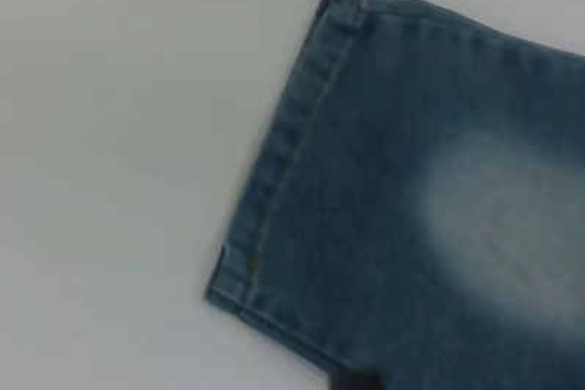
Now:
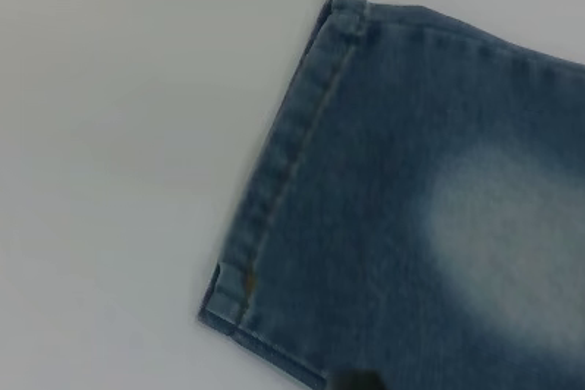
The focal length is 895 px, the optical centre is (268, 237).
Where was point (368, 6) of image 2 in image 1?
out of view
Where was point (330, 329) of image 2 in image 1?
[331, 308]
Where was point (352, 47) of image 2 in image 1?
[350, 38]
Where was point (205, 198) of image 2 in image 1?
[209, 184]
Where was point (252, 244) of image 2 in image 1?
[256, 227]
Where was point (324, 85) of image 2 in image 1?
[323, 75]
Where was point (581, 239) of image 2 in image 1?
[572, 221]
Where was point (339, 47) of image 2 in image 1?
[337, 38]
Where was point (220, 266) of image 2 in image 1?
[225, 247]
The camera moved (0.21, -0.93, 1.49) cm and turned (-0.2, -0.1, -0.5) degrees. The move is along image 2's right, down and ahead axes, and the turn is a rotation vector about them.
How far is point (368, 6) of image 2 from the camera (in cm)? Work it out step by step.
In image 1: out of view, so can't triangulate
Estimated depth ≈ 45.3 cm
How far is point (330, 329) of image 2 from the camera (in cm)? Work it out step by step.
In image 1: (331, 308)
Lens distortion: small
Corrected for the turn = (331, 308) rotated by (0.2, 0.1, 0.5) degrees = (332, 305)
Shift in y = 305 - 329 = -24 px
Pixels from centre = 305 - 237 = 68 px
Depth = (focal length * move down - pixels from centre * move ahead) / shift = (895 * (-0.93) - 68 * 1.49) / (-24) = (-832.35 - 101.32) / (-24) = -933.67 / (-24) = 38.9 cm
